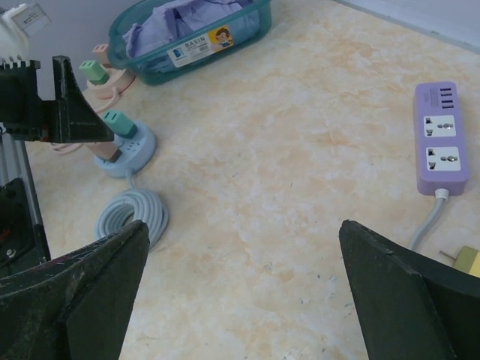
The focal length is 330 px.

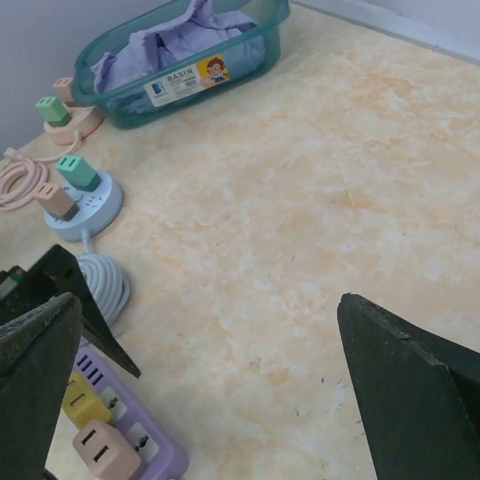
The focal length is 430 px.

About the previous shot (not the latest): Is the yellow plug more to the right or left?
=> right
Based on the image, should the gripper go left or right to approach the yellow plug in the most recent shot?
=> left
